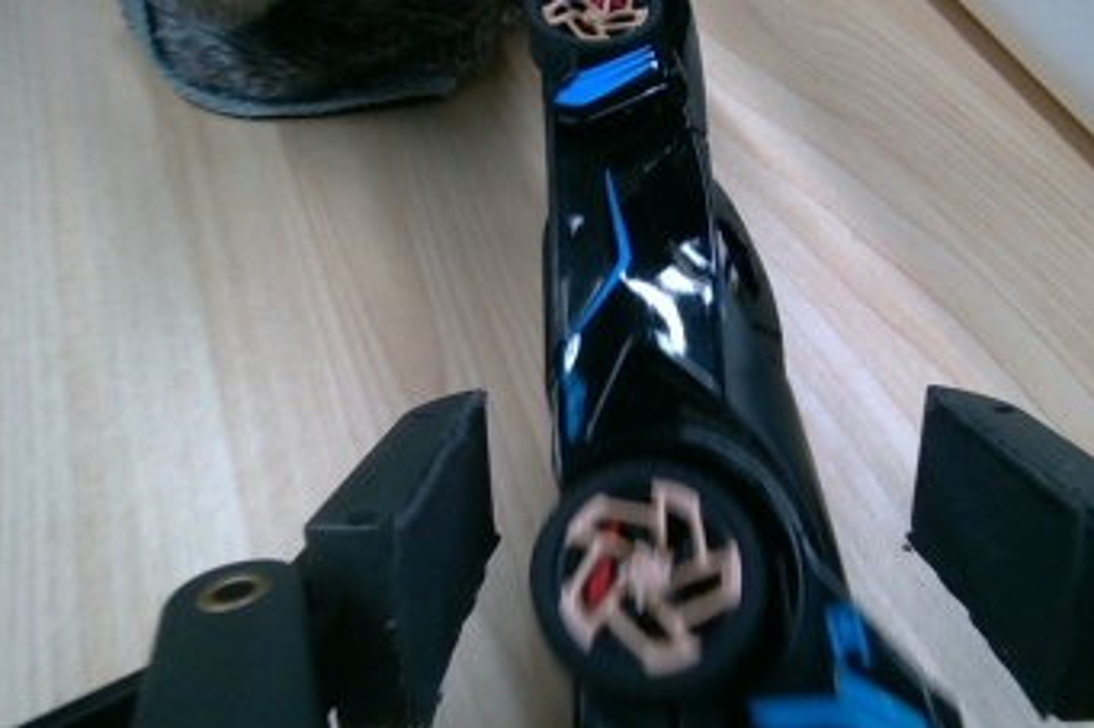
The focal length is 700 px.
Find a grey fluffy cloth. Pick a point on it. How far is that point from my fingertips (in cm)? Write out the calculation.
Where the fingertips would meet: at (702, 425), depth ≈ 11.2 cm
Grey fluffy cloth: at (258, 56), depth ≈ 18.9 cm
Forward = object depth - fingertip depth = 18.9 - 11.2 = 7.7 cm
Right of the fingertips ≈ -11.5 cm
Down from the fingertips ≈ -9.6 cm
Straight-line distance = √(forward² + right² + down²) = √(7.7² + (-11.5)² + (-9.6)²) = 16.8 cm
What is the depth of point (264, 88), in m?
0.187
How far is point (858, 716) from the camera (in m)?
0.063
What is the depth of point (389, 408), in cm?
14.4
